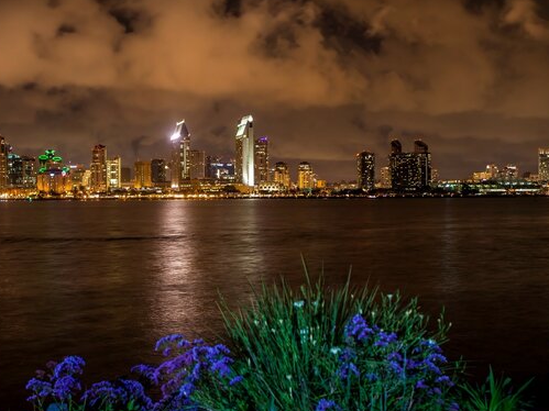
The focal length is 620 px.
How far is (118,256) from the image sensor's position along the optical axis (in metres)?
38.1

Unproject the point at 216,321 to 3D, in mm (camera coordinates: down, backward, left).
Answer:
(3376, -17935, 1697)

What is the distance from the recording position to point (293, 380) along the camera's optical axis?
591 centimetres

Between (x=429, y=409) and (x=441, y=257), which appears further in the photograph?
(x=441, y=257)

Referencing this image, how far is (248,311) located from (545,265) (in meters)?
27.9

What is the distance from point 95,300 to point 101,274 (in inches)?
308

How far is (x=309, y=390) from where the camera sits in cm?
592

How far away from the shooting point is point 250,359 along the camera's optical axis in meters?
6.64

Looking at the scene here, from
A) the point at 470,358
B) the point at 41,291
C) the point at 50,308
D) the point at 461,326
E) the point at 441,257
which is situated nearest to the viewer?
the point at 470,358

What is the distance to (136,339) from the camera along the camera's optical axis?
51.4 ft

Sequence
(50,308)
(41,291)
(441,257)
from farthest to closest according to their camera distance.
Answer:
(441,257) → (41,291) → (50,308)

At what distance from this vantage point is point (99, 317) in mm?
18791

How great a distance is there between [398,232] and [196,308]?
4072 centimetres

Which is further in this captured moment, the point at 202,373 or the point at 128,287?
the point at 128,287

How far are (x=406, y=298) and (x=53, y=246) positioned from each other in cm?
3233

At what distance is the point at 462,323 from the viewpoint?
56.2 feet

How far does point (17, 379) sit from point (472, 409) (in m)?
9.55

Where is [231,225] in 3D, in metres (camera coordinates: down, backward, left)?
(2.41, -72.97, 5.08)

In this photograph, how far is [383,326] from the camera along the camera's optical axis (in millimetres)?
7182

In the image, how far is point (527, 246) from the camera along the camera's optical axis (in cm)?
4290

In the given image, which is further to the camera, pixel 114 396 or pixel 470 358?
pixel 470 358

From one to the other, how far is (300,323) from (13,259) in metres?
33.9

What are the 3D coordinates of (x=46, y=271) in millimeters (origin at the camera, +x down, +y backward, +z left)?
(3343, -30768, 11430)
